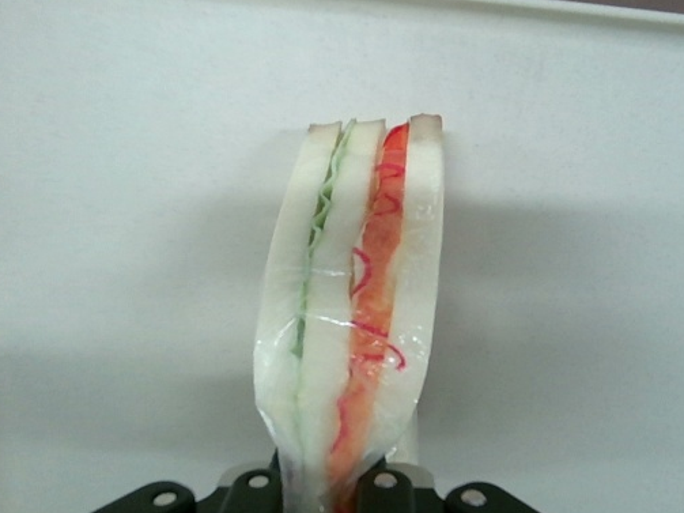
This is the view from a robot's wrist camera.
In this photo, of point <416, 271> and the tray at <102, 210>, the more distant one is the tray at <102, 210>.
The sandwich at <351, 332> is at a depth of 5 inches.
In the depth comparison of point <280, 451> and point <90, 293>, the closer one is point <280, 451>.
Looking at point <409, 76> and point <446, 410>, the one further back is point <446, 410>.
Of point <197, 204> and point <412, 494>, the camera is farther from point <197, 204>.
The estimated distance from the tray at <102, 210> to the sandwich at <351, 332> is 5 inches.
